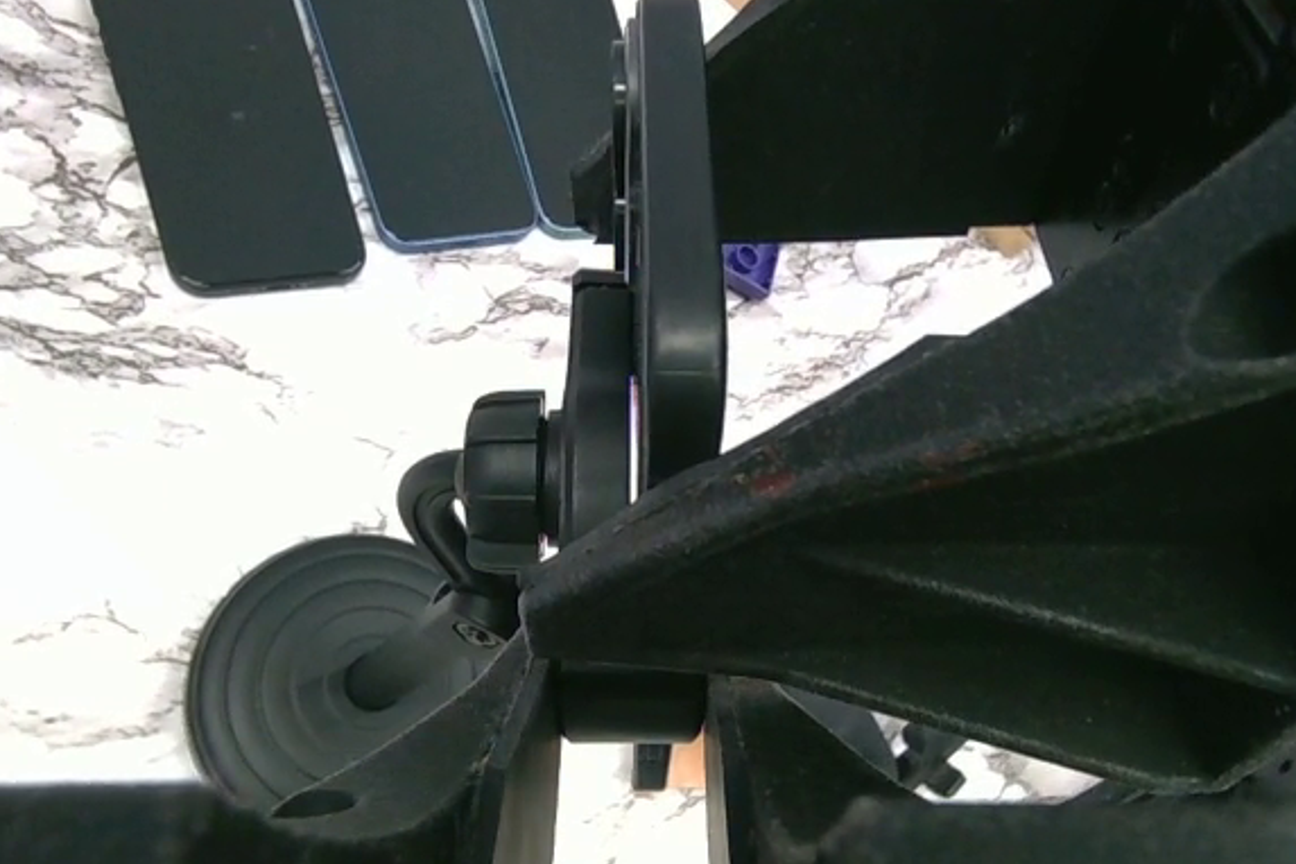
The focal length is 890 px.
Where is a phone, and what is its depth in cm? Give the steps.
Pixel: (209, 62)
Opposite edges: (136, 150), (321, 96)
Span in the image = √((321 - 136)² + (150 - 96)²) = 193 px
True span ≈ 7.3 cm
Depth = focal length × true span / span in the image = 890 × 7.3 / 193 = 33.7 cm
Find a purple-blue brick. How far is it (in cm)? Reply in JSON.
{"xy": [747, 261], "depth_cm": 44.3}
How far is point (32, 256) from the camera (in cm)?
30.1
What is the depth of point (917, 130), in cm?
13.5
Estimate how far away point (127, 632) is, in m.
0.292
